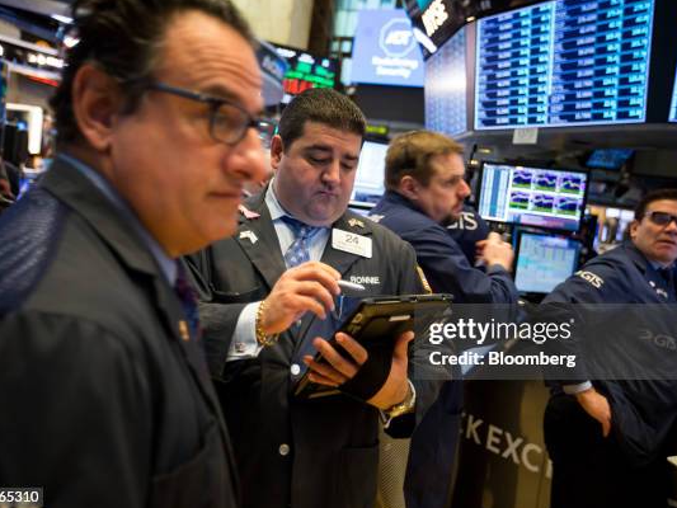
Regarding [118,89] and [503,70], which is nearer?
[118,89]

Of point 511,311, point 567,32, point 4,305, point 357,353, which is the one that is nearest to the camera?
point 4,305

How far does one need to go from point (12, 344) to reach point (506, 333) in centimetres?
246

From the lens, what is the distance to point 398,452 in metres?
2.16

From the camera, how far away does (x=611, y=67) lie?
336cm

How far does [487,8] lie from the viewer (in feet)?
13.7

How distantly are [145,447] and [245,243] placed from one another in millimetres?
1073

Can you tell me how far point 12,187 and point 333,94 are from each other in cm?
348

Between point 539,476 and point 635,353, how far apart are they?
2.85ft

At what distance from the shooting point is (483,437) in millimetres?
3294

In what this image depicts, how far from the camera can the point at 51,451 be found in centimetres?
58

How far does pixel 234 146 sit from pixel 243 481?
1.02 metres

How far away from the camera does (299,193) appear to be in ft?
5.93

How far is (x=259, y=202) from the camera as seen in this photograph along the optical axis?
1.88 metres

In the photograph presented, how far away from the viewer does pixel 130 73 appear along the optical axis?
81 cm

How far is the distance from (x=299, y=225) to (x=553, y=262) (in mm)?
2487

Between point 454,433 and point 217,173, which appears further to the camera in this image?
point 454,433

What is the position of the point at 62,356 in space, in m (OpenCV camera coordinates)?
(-0.28, 0.11, 0.60)

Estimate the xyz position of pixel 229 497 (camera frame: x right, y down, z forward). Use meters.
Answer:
(-0.16, 0.35, 0.85)

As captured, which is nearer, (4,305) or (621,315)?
(4,305)

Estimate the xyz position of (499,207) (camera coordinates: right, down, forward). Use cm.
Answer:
(111, -32, 398)

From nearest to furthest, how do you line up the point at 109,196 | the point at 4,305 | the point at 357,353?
the point at 4,305 < the point at 109,196 < the point at 357,353

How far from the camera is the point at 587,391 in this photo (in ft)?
8.62
